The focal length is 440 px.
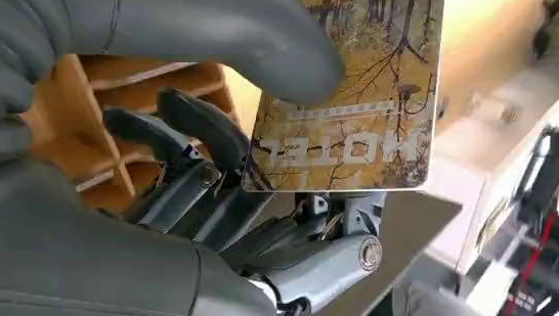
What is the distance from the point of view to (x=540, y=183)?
71.0 cm

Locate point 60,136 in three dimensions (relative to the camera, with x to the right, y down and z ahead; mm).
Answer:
(-153, -15, 337)

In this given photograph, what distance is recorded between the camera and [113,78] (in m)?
0.307

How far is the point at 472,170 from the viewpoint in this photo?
0.634m

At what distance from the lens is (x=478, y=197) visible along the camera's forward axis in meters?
0.644

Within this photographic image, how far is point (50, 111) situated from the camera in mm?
330

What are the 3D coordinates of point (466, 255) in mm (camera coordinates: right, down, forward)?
(309, 161, 698)

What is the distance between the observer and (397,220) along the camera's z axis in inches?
20.48

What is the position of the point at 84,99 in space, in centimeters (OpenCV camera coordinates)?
(-12.2, -3.7, 29.8)

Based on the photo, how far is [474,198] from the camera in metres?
0.648

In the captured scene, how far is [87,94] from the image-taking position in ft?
0.967

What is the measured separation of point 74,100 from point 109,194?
0.218 ft

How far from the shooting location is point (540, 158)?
2.304 ft
